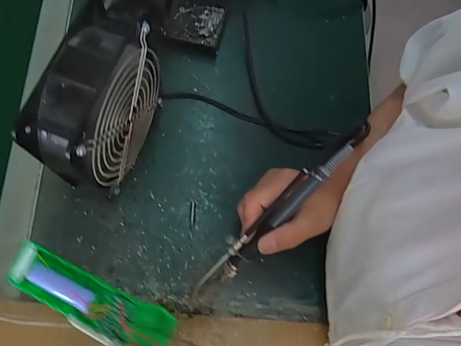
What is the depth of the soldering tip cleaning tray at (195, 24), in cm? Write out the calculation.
Edges: (165, 26), (223, 26)
True span across the line of sight ≈ 7.9 cm
Span in the image = 223 - 165 = 58 px
Focal length ≈ 330 px
Depth = focal length * true span / span in the image = 330 * 7.9 / 58 = 44.9 cm
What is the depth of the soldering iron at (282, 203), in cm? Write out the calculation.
Edges: (366, 122), (196, 300)
True span across the line of sight ≈ 22.2 cm
Span in the image = sqrt((366 - 196)^2 + (300 - 122)^2) = 246 px
Depth = focal length * true span / span in the image = 330 * 22.2 / 246 = 29.8 cm
